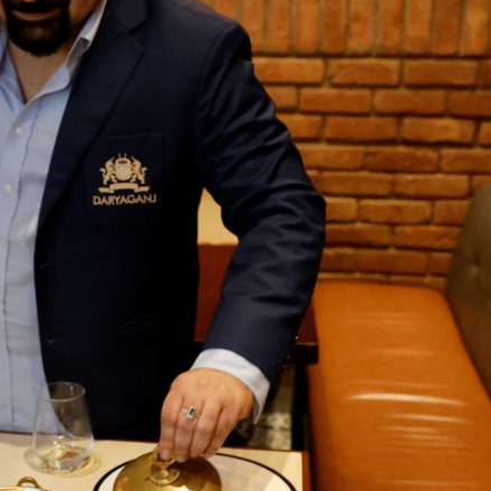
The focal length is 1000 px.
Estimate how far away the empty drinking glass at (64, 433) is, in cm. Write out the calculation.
Endpoints: (60, 381), (60, 474)
Actual size ≈ 14.1 cm
Size in pixels = 474 - 381 = 93 px
Depth = focal length · actual size / size in pixels = 1000 · 14.1 / 93 = 151.6 cm
